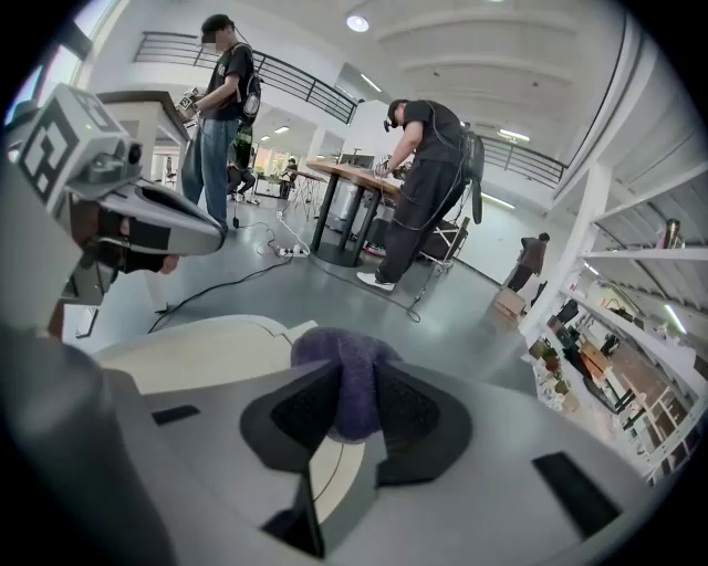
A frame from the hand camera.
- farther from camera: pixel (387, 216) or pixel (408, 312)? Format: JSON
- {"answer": "pixel (387, 216)"}
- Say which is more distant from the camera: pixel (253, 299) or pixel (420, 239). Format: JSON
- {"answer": "pixel (420, 239)"}
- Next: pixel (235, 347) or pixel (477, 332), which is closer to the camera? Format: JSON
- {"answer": "pixel (235, 347)"}
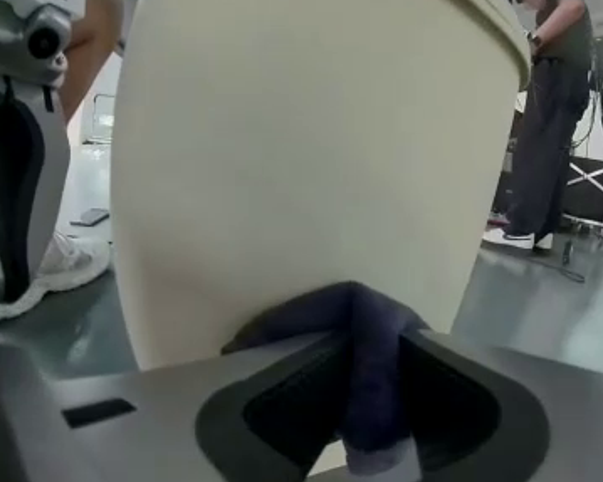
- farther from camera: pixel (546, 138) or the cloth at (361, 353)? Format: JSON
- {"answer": "pixel (546, 138)"}
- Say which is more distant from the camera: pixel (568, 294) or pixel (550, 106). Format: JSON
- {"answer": "pixel (550, 106)"}
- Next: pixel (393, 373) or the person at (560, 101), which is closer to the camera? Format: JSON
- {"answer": "pixel (393, 373)"}
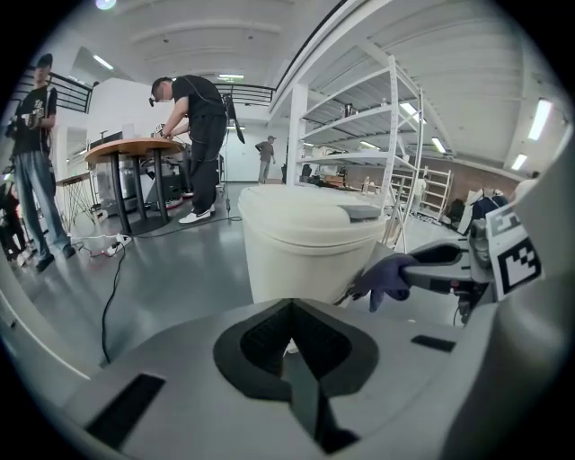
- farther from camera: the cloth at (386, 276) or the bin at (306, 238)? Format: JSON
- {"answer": "cloth"}
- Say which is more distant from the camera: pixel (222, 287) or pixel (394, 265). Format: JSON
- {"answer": "pixel (222, 287)"}
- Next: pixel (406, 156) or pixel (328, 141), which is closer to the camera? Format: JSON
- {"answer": "pixel (406, 156)"}
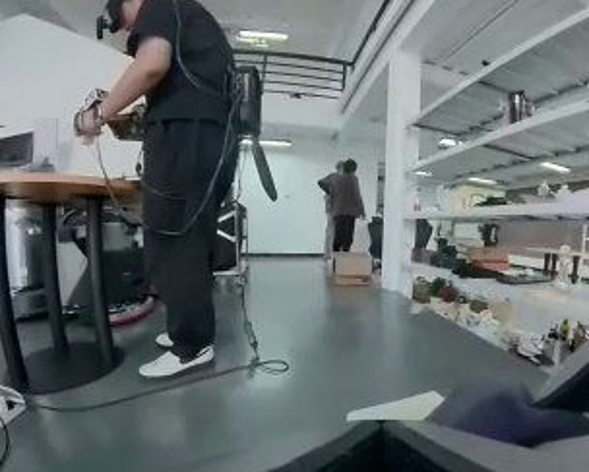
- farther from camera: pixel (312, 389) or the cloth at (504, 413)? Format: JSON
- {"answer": "pixel (312, 389)"}
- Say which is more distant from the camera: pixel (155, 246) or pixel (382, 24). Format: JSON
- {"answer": "pixel (382, 24)"}
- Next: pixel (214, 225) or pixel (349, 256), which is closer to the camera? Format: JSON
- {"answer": "pixel (214, 225)"}
